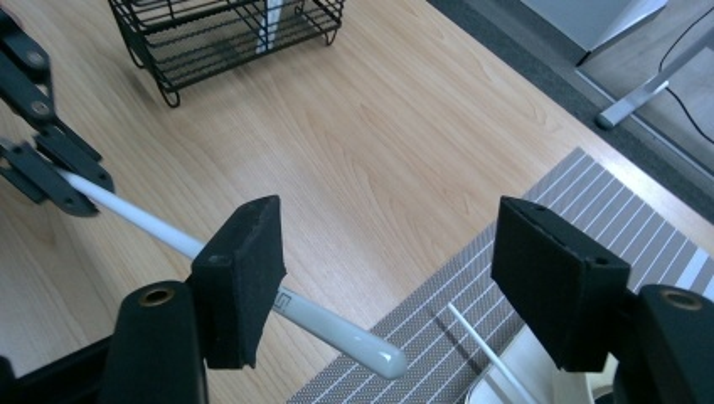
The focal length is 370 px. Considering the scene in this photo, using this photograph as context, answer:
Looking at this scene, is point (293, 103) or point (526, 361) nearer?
point (526, 361)

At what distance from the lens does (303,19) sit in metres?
0.435

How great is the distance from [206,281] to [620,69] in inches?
78.39

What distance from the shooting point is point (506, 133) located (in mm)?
401

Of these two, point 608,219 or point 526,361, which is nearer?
point 526,361

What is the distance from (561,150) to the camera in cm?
40.3

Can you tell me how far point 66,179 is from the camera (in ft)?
0.536

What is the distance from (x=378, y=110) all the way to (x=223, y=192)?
179mm

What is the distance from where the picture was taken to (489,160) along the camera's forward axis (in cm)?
37.7

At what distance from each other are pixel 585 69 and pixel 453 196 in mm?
1565

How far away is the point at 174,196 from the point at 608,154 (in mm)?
455

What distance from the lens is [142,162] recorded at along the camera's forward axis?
0.311 m

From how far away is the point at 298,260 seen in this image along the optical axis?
0.291 m

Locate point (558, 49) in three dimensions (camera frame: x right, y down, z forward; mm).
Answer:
(874, -656, 1572)

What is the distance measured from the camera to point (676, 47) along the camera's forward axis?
1.732 meters

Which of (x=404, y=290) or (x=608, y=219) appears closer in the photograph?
(x=404, y=290)

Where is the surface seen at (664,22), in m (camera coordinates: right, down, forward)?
(1.552, -0.900, 1.833)
